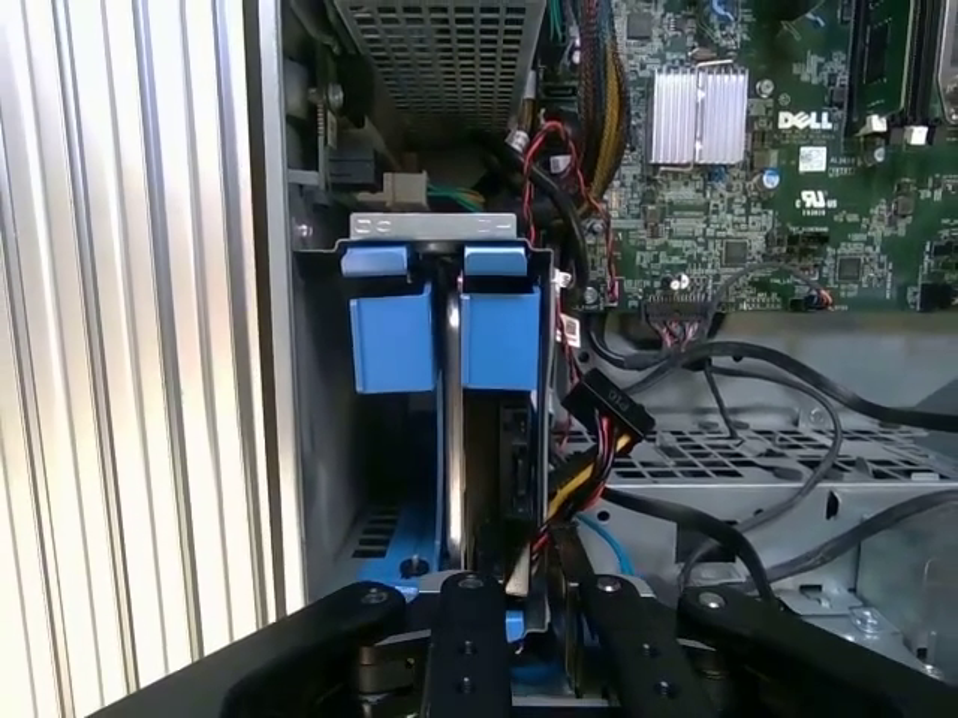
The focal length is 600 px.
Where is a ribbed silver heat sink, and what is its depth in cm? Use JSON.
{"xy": [696, 114], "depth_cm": 27.7}
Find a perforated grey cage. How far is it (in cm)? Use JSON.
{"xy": [749, 456], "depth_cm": 26.2}
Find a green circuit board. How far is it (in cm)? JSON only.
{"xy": [779, 226], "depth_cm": 29.1}
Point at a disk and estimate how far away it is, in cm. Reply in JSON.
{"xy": [503, 337], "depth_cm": 16.1}
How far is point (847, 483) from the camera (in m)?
0.23
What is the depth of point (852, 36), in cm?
27.8
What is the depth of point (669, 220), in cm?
29.0
